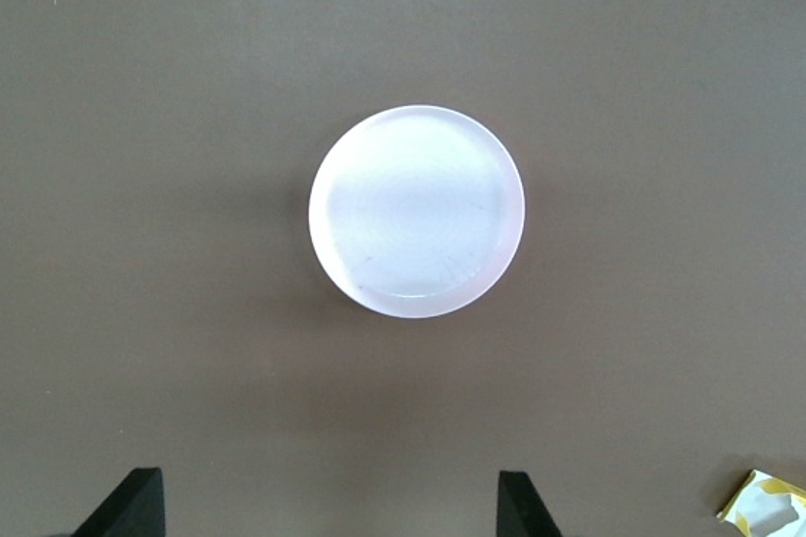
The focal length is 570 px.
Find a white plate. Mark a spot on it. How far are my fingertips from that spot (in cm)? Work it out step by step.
Where the fingertips would meet: pixel (336, 484), depth ≈ 16.4 cm
White plate: pixel (415, 211), depth ≈ 50.0 cm
Forward = object depth - fingertip depth = 50.0 - 16.4 = 33.6 cm
Right of the fingertips ≈ 4.7 cm
Down from the fingertips ≈ -11.8 cm
Straight-line distance = √(forward² + right² + down²) = √(33.6² + 4.7² + (-11.8)²) = 35.9 cm
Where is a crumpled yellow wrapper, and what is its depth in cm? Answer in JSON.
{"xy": [778, 511], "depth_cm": 59.8}
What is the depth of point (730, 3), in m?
0.458
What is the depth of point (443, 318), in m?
0.535
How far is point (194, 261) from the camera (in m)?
0.511
